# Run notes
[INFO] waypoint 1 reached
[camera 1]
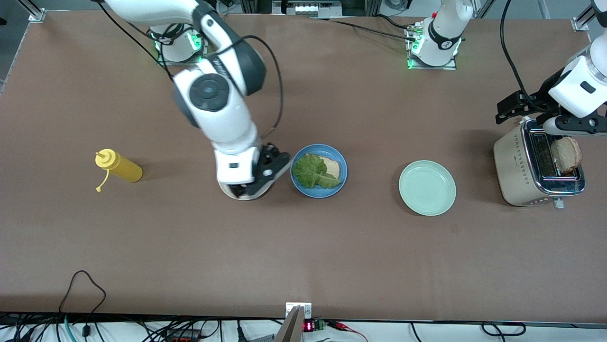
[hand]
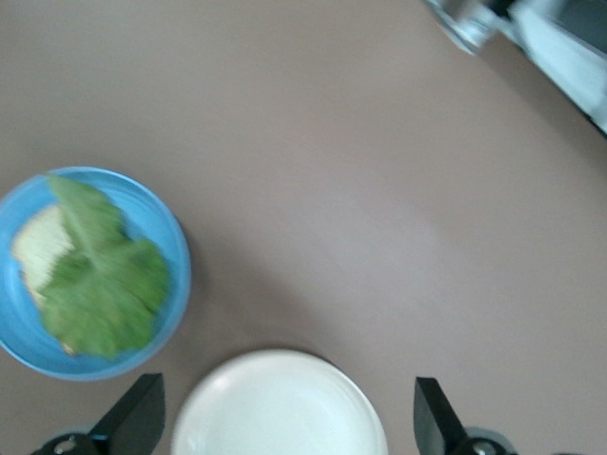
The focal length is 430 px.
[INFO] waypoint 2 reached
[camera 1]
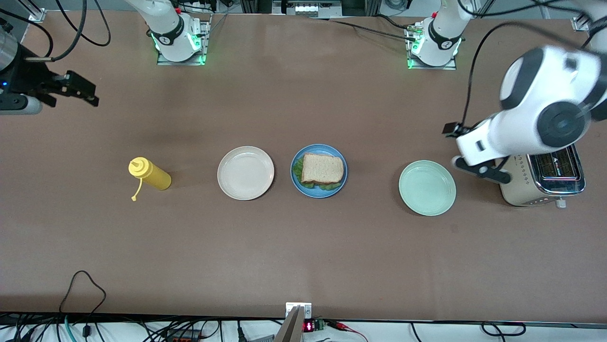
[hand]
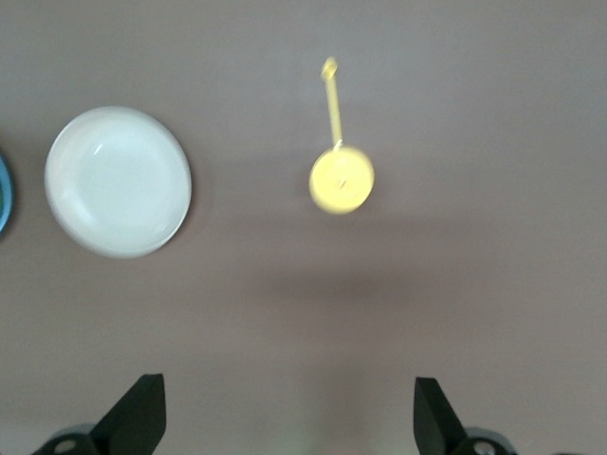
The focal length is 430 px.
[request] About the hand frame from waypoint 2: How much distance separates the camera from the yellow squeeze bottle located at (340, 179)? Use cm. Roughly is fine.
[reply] 42
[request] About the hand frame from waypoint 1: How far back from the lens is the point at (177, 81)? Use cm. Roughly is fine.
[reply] 44
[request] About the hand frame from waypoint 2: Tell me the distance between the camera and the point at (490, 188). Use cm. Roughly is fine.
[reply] 57
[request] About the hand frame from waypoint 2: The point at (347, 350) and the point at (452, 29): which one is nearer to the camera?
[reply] point at (452, 29)
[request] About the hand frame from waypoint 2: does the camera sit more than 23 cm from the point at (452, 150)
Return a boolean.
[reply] true
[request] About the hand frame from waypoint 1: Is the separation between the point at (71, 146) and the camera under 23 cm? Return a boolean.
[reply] false
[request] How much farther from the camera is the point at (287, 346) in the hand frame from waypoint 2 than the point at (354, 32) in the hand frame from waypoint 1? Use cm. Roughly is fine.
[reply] 21
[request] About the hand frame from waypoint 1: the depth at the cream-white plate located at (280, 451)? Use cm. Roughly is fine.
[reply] 41
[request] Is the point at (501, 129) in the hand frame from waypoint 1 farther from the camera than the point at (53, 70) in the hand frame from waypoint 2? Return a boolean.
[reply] false
